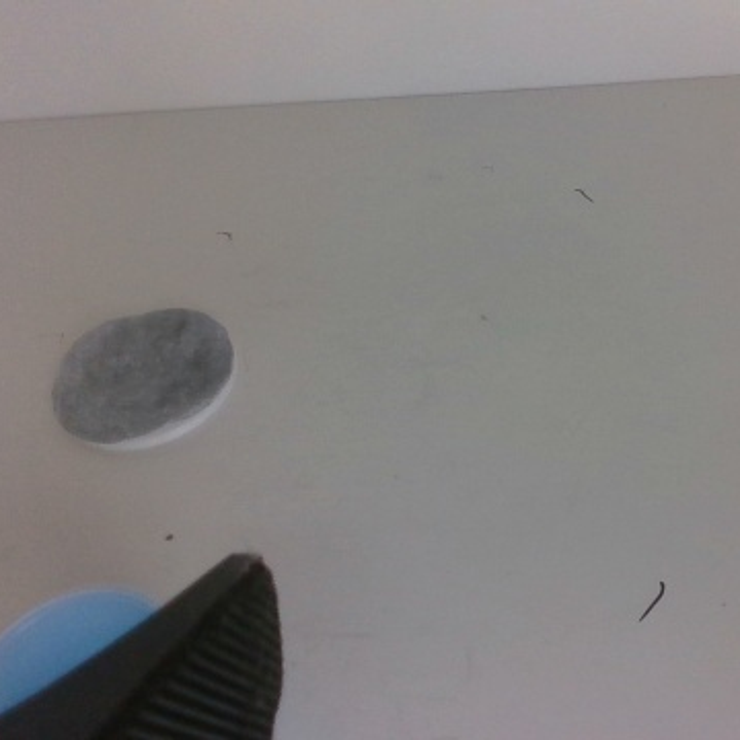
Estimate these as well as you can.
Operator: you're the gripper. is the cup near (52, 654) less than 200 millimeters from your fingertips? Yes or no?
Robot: no
